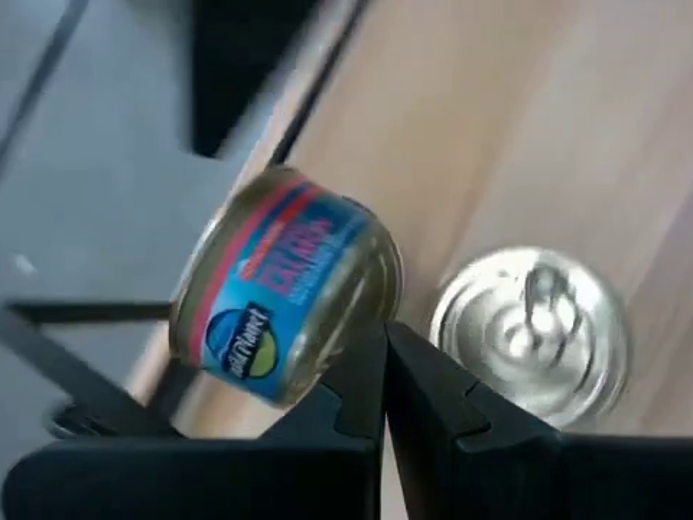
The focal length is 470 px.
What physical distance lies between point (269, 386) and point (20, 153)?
167.6 centimetres

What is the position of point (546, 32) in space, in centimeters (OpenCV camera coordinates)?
(10.9, -12.4, 25.5)

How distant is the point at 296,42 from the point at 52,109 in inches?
64.85

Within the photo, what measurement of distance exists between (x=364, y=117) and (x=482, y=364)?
0.16 m

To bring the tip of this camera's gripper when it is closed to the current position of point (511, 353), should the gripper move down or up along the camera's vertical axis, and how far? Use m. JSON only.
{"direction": "down", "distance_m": 0.021}

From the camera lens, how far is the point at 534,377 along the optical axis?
20.1 centimetres

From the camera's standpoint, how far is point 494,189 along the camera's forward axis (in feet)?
0.82

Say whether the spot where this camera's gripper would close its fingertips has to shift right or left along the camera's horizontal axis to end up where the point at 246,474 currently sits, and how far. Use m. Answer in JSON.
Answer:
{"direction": "left", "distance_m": 0.017}

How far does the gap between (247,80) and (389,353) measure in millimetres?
86

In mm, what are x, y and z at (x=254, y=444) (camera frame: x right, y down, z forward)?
(-7, 14, 35)

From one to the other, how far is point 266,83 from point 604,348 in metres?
0.17

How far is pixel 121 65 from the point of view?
1.40m

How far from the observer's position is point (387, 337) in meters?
0.10

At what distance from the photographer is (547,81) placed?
252 millimetres

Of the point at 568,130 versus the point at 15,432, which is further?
the point at 15,432

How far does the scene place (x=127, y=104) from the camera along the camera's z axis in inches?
54.13

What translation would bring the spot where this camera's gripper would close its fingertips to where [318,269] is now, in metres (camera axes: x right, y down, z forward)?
(-0.019, -0.017, 0.037)

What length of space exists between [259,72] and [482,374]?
153 mm

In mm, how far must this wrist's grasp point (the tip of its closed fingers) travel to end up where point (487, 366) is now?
112

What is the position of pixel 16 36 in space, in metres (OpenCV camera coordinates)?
(-1.077, -0.729, 1.513)

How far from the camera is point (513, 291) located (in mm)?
207

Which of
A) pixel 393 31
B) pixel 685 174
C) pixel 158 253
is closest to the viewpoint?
pixel 685 174

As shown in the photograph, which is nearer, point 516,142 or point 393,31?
point 516,142

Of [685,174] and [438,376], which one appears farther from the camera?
[685,174]

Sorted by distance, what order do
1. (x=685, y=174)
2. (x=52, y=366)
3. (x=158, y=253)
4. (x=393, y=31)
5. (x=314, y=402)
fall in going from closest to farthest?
(x=314, y=402), (x=52, y=366), (x=685, y=174), (x=393, y=31), (x=158, y=253)

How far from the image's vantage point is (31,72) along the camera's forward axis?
4.858 feet

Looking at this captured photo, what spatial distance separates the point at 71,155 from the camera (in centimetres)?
140.2
